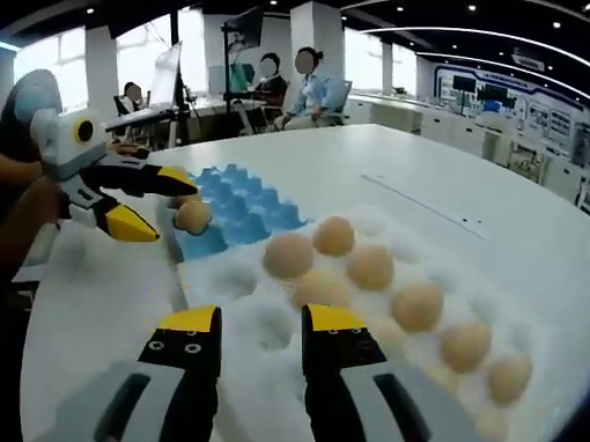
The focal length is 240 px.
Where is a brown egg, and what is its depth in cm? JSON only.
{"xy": [332, 238], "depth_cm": 21.1}
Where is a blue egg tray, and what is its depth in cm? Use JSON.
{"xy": [250, 213], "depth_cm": 27.7}
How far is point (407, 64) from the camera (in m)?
5.463
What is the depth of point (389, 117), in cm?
283.5
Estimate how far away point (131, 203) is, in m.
0.390
